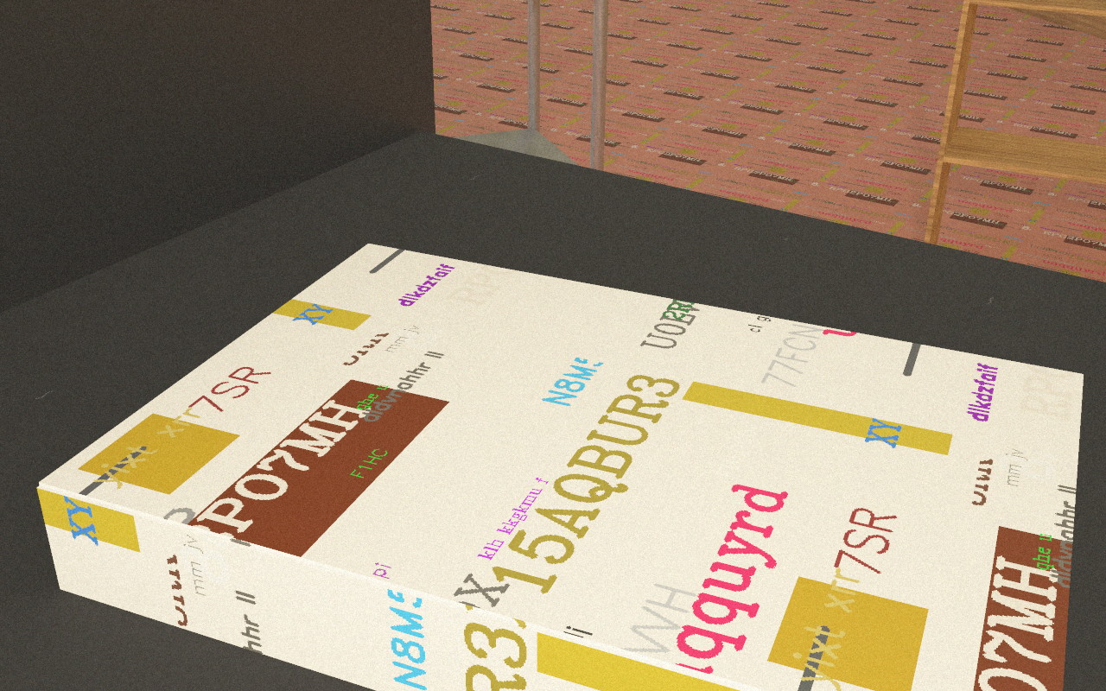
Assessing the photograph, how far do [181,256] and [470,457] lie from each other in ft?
0.801

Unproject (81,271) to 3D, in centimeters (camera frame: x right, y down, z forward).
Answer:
(-18.9, -3.0, 49.4)

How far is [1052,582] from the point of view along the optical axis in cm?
27.8

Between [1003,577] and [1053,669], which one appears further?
[1003,577]

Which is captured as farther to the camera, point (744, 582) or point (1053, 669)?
point (744, 582)

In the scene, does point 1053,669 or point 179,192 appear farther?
point 179,192

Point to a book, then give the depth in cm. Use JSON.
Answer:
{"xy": [587, 495], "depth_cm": 30.7}

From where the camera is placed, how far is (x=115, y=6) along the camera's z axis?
1.556 ft

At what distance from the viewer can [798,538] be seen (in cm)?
29.2

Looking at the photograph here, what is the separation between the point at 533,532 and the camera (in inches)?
11.53

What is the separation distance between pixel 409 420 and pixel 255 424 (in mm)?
42

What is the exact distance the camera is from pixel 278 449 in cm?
32.4

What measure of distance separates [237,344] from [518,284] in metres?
0.096

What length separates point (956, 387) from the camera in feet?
1.167

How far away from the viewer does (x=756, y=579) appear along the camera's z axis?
278 millimetres

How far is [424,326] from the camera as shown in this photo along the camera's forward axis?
38.6 centimetres

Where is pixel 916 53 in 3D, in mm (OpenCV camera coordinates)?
(1100, -883, 3719)

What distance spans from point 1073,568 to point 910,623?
0.096 metres
